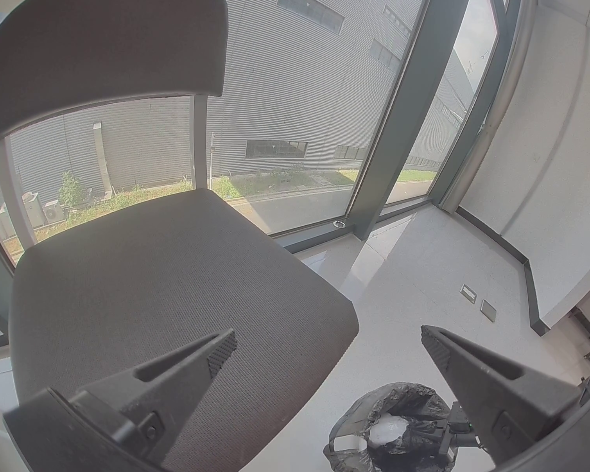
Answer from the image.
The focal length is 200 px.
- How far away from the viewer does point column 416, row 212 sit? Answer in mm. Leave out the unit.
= 1700
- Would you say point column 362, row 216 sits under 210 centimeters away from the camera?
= Yes
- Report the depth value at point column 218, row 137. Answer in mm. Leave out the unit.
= 524
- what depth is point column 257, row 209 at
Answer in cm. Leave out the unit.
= 78.9
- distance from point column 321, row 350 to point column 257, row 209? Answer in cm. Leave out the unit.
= 66.6
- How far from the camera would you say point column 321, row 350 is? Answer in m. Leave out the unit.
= 0.183
